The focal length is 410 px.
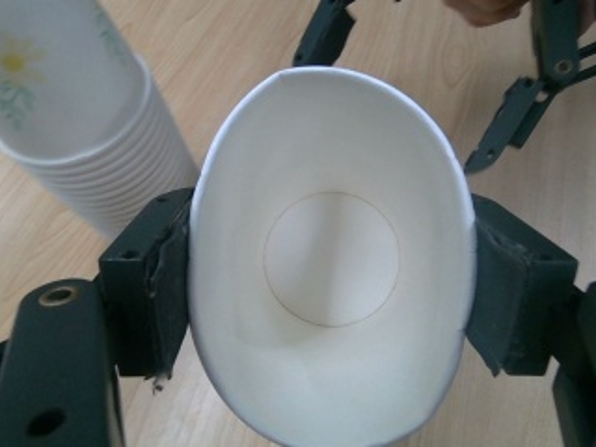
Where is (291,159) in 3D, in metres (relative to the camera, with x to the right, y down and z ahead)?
(-0.002, -0.017, 0.109)

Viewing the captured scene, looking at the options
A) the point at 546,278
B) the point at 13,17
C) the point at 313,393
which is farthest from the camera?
the point at 13,17

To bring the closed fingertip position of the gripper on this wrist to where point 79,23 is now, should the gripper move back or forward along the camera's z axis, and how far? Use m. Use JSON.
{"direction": "forward", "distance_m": 0.027}

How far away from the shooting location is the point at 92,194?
0.185 metres

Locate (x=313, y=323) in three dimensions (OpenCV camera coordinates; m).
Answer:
(0.005, 0.029, 0.119)

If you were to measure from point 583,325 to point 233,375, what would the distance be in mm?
67

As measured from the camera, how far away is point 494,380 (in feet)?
0.676

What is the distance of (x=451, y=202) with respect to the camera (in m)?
0.092

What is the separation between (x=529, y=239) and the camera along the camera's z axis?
0.076m

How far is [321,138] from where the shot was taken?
0.349 ft

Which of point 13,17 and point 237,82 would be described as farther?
point 237,82

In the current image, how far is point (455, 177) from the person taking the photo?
0.296 ft

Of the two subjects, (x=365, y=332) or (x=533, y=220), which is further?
(x=533, y=220)

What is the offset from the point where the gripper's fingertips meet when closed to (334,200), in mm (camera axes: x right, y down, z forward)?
(2, -9, 8)

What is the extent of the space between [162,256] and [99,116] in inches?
4.32

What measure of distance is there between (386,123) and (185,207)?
0.170 feet

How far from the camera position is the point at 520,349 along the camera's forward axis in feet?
0.242

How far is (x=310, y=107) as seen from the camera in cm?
9.9

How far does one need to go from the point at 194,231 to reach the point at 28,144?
11.3 centimetres

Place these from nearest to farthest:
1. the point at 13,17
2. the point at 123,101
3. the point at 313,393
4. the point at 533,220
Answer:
the point at 313,393 → the point at 13,17 → the point at 123,101 → the point at 533,220

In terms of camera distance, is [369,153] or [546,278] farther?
[369,153]

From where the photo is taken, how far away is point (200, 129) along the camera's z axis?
0.963 feet

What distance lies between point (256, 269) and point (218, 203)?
2.9cm

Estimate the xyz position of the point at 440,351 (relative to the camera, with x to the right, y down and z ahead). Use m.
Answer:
(0.031, 0.028, 0.089)

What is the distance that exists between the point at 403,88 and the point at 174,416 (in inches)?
10.31

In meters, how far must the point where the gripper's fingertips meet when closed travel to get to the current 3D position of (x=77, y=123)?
0.111

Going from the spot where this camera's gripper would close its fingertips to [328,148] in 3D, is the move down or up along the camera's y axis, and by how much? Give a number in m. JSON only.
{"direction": "up", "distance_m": 0.022}
